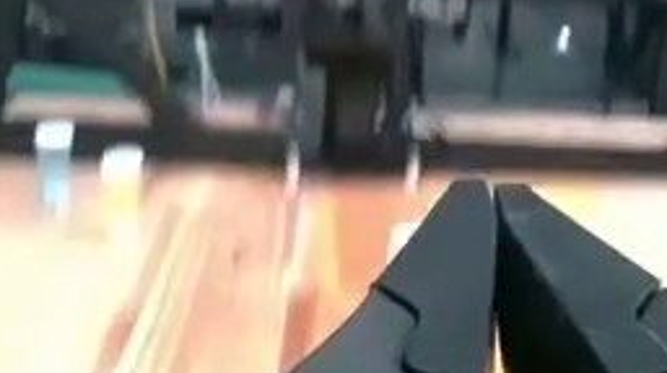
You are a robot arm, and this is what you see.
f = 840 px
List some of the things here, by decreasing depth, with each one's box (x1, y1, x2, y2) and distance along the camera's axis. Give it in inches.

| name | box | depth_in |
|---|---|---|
| small yellow bottle | [99, 145, 145, 233] | 28.5 |
| clear plastic bottle | [34, 122, 75, 218] | 25.1 |

